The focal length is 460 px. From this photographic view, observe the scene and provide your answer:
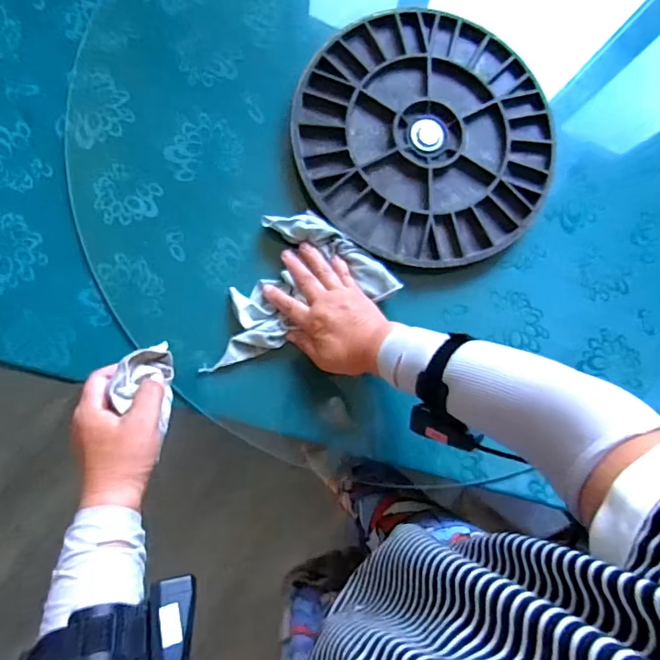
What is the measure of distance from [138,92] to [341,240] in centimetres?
31.2

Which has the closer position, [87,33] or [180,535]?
[87,33]

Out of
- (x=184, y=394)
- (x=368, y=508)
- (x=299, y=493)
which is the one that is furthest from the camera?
(x=299, y=493)

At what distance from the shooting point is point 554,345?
590mm

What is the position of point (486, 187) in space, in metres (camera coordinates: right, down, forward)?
(0.201, -0.183, 0.575)

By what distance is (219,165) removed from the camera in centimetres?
57.9

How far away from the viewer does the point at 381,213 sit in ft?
1.855

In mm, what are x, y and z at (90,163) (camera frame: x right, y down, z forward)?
(-286, -201, 569)

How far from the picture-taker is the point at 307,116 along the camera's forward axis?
57.0cm

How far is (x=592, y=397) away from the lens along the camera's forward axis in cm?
31.6

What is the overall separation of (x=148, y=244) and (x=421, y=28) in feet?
1.465

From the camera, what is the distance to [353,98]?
573 mm

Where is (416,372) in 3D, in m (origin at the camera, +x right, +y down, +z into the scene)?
(0.083, 0.040, 0.436)

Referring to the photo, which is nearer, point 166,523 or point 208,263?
point 208,263

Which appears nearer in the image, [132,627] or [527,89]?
[132,627]

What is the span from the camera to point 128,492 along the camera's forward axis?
0.392 metres

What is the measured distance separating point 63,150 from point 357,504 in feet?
2.219

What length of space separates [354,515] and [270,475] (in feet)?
1.946

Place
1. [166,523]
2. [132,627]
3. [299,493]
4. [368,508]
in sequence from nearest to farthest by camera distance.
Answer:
1. [132,627]
2. [368,508]
3. [166,523]
4. [299,493]

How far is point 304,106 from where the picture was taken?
571 mm

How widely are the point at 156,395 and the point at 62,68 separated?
0.442 meters

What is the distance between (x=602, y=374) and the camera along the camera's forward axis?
58.7 cm

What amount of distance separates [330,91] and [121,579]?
554 mm
